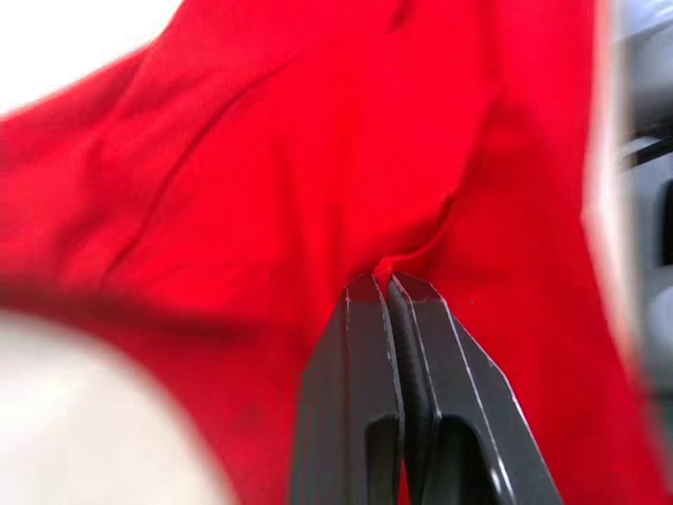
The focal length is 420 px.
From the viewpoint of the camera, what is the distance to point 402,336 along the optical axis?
7.0cm

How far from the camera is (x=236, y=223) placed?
10.4cm

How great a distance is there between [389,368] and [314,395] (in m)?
0.012

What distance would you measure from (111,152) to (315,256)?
0.189ft

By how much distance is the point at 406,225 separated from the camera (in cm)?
9.9

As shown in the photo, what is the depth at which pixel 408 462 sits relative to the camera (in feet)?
0.207

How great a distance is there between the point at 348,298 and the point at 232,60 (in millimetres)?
77

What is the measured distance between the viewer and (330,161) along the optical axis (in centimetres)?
10.8

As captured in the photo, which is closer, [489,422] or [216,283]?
[489,422]

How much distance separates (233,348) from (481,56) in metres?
0.112

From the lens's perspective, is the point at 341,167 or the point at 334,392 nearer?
the point at 334,392

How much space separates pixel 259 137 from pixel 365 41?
1.76 inches

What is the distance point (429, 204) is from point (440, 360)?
0.160 feet

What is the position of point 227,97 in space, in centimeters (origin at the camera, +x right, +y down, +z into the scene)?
(-2.9, -4.2, 11.2)

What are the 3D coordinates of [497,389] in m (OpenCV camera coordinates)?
(0.024, 0.020, 0.061)

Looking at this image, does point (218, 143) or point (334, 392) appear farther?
point (218, 143)

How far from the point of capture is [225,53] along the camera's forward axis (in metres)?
0.113

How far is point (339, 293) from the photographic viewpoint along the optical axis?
0.096 m

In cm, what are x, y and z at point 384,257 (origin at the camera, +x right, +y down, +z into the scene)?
(1.1, 0.1, 9.7)

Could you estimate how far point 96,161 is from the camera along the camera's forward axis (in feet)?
0.336

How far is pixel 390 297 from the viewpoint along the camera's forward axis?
0.082 m
